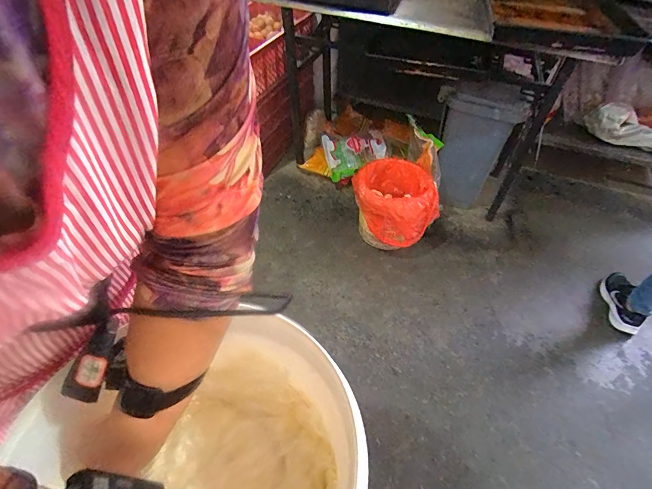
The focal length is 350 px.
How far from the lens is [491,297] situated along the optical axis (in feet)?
4.247

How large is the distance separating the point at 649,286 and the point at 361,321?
0.985m

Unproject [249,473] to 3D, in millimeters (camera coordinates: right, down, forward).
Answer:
(-95, 288, 435)

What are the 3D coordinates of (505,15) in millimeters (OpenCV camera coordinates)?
(597, -755, 1164)

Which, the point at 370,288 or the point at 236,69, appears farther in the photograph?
the point at 370,288

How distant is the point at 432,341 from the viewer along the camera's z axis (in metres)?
1.162

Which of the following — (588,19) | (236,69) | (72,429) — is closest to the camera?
(236,69)

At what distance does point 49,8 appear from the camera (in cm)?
14.1

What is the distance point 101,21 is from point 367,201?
3.816ft

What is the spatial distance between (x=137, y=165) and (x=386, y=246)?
1245mm

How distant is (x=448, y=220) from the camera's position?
1.601 m

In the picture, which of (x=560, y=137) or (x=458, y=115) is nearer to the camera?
(x=458, y=115)

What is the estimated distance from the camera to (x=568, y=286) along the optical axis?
1.387 meters

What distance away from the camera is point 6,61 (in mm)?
140

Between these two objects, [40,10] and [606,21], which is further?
[606,21]

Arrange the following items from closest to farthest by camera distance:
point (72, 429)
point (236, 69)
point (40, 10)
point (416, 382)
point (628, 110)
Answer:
point (40, 10) < point (236, 69) < point (72, 429) < point (416, 382) < point (628, 110)

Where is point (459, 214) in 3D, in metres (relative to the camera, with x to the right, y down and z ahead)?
(0.616, -0.134, 1.585)

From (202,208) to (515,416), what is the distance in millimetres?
1121

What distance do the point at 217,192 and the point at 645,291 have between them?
58.68 inches

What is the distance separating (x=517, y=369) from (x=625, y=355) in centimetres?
40.9

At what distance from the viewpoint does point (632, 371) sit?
3.605 ft

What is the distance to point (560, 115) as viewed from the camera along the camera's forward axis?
185.7 cm

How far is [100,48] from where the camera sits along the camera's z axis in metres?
0.158
